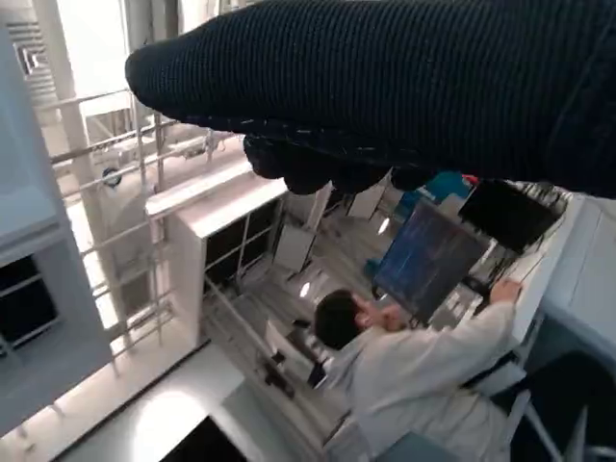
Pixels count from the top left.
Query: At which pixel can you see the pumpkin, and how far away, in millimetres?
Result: Not found
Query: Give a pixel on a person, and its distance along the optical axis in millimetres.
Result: column 403, row 367, 987mm
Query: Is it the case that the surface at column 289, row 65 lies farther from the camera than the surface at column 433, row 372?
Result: No
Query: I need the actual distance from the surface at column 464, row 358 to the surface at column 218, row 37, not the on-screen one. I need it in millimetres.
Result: About 1026mm
